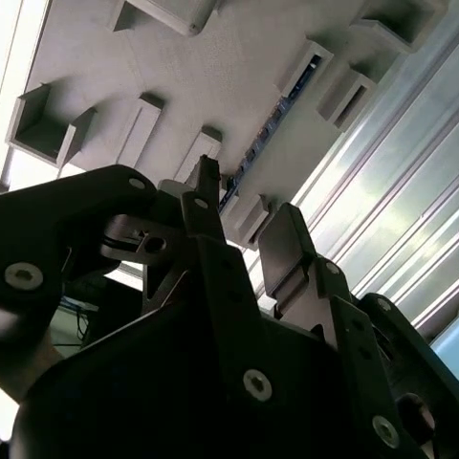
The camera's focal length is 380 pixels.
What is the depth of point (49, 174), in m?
0.300
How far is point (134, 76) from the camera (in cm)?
25.3
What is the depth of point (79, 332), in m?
1.249
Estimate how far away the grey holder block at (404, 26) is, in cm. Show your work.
True size ≈ 4.8 cm
Endpoints: (352, 26), (434, 26)
Size in the image = 434 − 352 = 82 px
Distance = focal length × true size / size in the image = 380 × 4.8 / 82 = 22.2 cm
